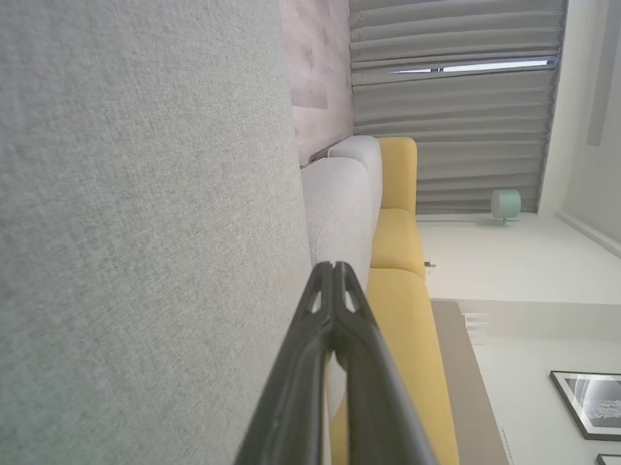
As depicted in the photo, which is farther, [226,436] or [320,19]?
[320,19]

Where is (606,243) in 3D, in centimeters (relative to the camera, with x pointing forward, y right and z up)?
(239.1, 244.6, -8.8)

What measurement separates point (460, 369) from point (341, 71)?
8.192 feet

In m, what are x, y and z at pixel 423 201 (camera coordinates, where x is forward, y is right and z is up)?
(3.637, 1.321, 0.361)

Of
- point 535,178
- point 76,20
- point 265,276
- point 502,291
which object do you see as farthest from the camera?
point 535,178

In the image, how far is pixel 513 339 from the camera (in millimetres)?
1895

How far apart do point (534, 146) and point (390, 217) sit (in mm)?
1987

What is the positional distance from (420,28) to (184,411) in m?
3.772

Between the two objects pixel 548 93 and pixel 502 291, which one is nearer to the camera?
pixel 502 291

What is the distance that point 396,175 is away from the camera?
2.727 metres

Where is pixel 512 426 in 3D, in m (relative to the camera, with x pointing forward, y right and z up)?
(1.345, 0.937, -0.906)

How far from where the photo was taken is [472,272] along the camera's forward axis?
7.324 ft

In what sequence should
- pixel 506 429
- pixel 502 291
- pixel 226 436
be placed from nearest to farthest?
pixel 226 436
pixel 506 429
pixel 502 291

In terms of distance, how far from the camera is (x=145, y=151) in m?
0.149

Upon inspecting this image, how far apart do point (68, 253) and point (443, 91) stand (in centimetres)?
372.6

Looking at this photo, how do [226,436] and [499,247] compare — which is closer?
[226,436]

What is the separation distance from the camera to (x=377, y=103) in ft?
11.163

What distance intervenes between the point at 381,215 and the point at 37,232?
2580 mm

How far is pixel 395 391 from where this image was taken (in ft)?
0.192

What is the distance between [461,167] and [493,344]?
216.9 centimetres

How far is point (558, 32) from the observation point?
2.802 meters

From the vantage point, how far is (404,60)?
320.4cm

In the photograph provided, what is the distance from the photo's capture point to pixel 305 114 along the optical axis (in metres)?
1.710
